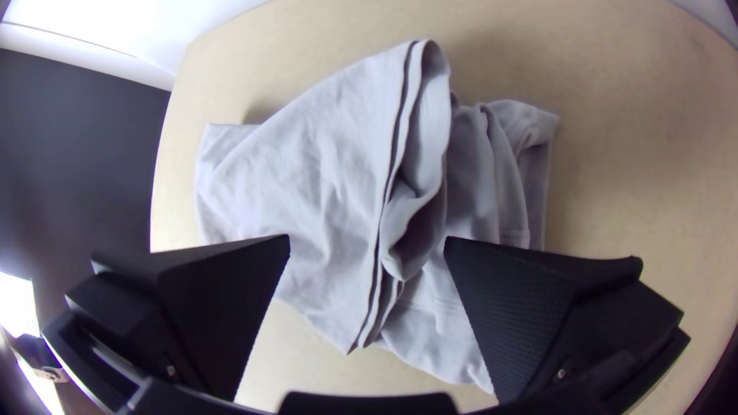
The range from the camera to pixel (540, 15) is 14.2 centimeters.
Out of pixel (167, 114) and pixel (463, 81), the one further from the camera is pixel (167, 114).
Along the camera's viewing axis, pixel (197, 355) is 4.6 centimeters out.
Of the two, pixel (410, 319) and pixel (205, 36), the one nearest the camera is pixel (410, 319).
Pixel (307, 280) appears at a camera distance of 17.9 centimeters.
